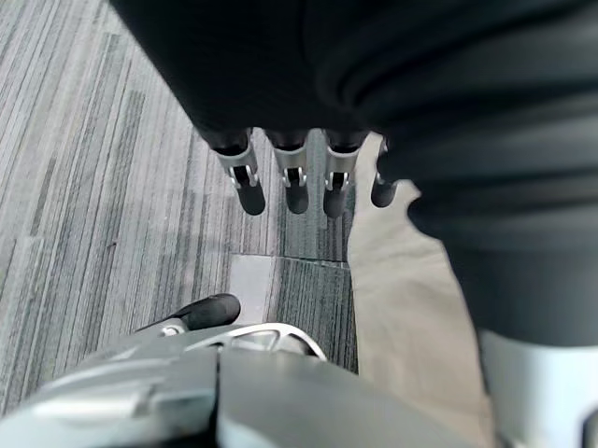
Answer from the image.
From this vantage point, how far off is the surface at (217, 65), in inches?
2.6 inches
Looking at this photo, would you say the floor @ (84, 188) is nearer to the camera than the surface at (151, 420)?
No
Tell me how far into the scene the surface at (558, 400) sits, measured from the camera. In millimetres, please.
60 millimetres
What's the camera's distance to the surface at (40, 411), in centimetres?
6.8 centimetres
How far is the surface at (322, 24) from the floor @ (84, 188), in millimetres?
613 millimetres
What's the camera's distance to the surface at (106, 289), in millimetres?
482 millimetres
